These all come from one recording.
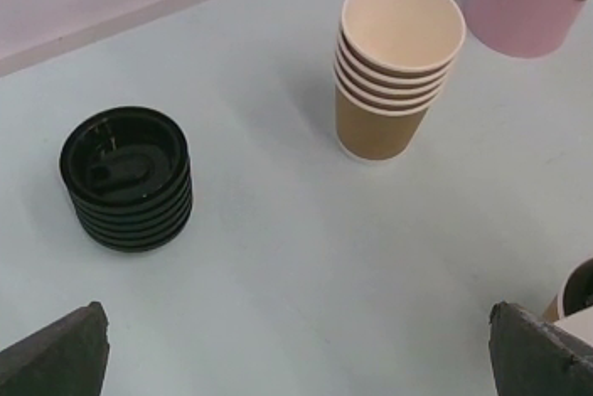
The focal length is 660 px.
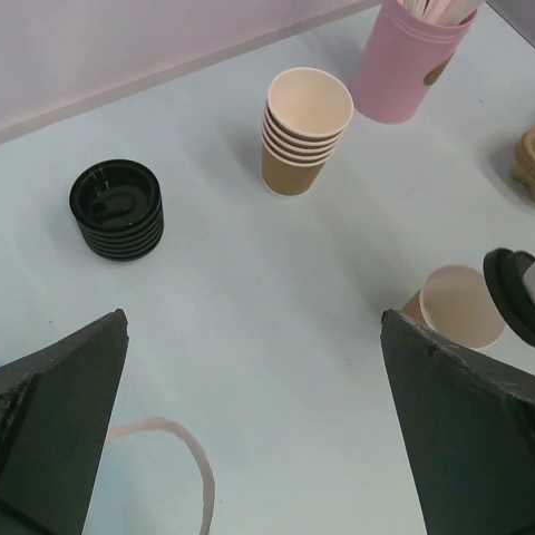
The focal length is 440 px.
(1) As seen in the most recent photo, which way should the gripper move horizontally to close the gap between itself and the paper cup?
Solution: right
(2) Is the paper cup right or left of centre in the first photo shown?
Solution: right
